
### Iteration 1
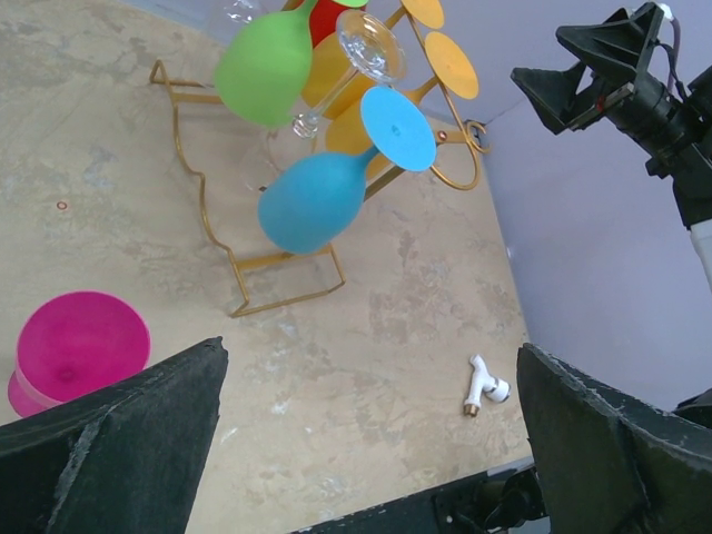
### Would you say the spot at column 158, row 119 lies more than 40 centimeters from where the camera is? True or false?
True.

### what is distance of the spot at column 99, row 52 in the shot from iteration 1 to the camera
63.4 centimeters, roughly.


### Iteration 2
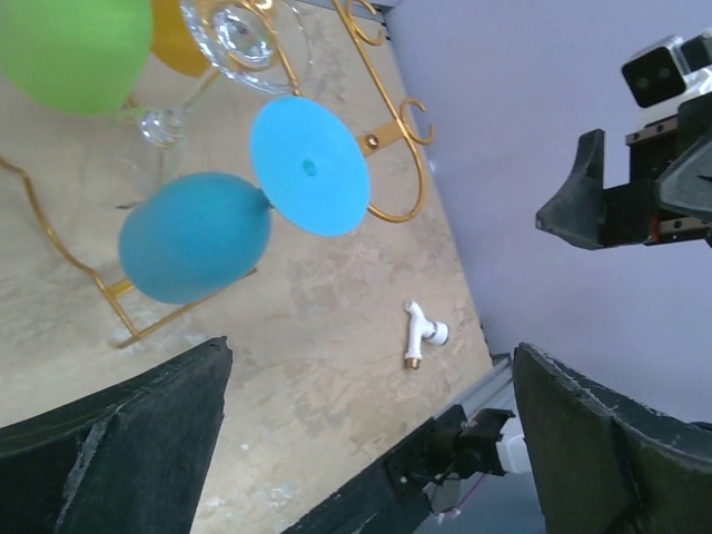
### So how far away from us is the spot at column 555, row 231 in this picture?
About 34.4 centimeters.

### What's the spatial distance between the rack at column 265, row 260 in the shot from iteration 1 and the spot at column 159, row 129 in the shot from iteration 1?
About 22.3 centimeters apart.

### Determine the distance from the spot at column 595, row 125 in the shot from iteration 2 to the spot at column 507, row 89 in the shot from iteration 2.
My estimate is 17.2 centimeters.


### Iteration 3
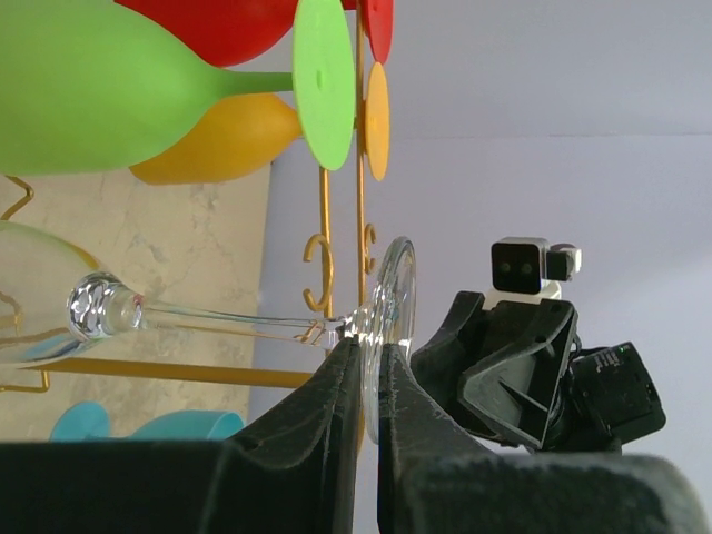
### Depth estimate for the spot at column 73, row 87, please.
About 20.2 centimeters from the camera.

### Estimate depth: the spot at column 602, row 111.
Depth: 76.4 centimeters.

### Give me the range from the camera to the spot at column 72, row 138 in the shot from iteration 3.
Looks like 21.3 centimeters.

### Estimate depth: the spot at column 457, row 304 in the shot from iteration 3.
Close to 35.5 centimeters.


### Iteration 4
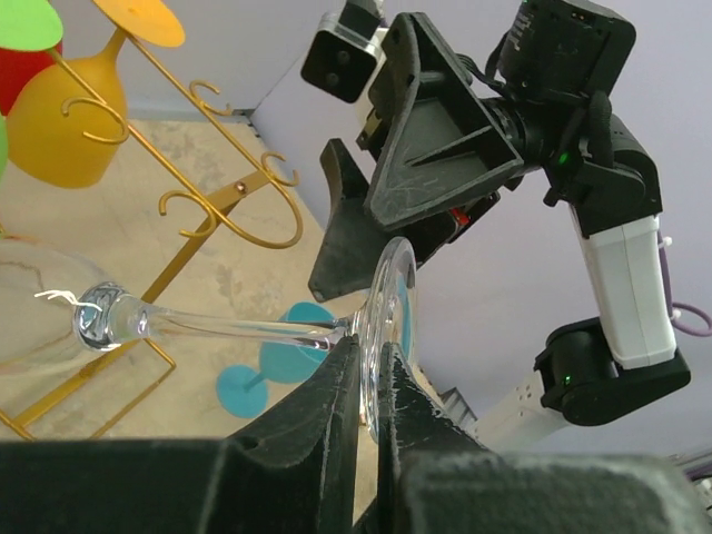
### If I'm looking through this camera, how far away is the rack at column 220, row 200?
It's 32.2 centimeters away.

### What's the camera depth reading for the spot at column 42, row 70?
It's about 41.0 centimeters away.

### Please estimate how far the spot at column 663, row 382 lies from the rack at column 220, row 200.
Estimated: 40.8 centimeters.

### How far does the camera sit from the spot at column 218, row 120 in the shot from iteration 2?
Depth: 62.5 centimeters.


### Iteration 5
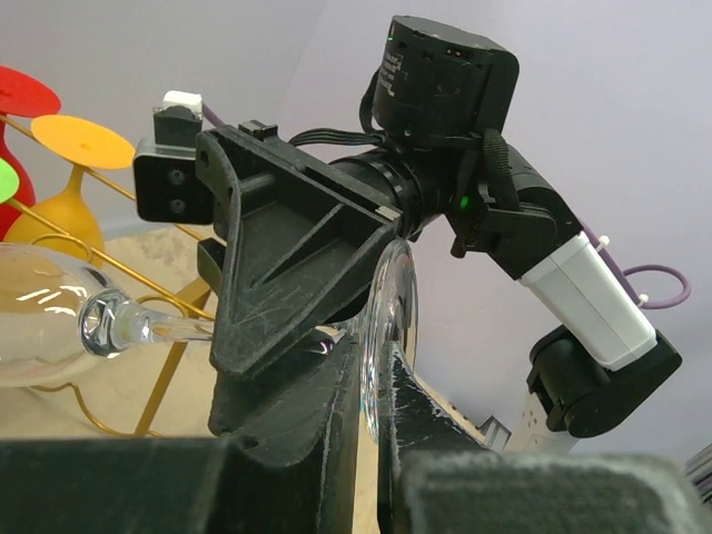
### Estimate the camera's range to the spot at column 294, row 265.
Its depth is about 17.5 centimeters.

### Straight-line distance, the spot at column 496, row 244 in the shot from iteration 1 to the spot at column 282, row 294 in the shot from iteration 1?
Around 53.1 centimeters, point to point.

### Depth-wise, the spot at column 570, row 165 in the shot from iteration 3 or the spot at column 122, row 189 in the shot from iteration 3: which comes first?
Going with the spot at column 122, row 189 in the shot from iteration 3.

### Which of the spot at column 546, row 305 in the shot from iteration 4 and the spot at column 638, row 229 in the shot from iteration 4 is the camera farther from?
The spot at column 546, row 305 in the shot from iteration 4 sits farther back.

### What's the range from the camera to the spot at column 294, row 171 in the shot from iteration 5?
Close to 19.8 centimeters.

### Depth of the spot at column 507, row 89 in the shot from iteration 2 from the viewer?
83.2 centimeters.

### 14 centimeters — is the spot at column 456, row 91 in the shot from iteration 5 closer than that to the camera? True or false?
False.

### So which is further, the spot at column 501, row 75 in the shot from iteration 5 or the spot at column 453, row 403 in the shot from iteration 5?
My answer is the spot at column 453, row 403 in the shot from iteration 5.

